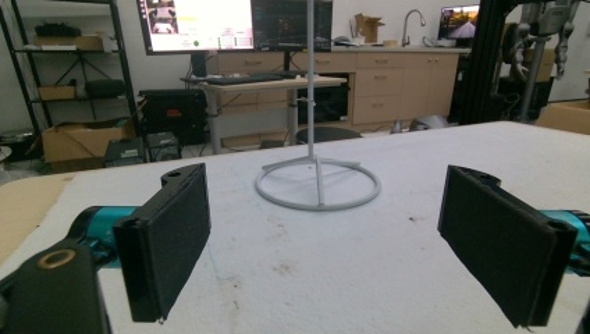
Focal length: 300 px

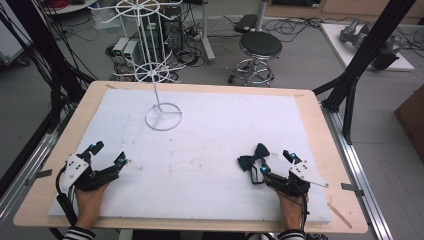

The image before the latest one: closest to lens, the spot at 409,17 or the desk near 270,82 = desk near 270,82
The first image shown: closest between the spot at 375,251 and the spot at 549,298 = spot at 549,298
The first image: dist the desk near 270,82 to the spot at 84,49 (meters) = 1.99
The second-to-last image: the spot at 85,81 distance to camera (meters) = 2.81
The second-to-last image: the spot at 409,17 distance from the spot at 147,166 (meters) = 3.37
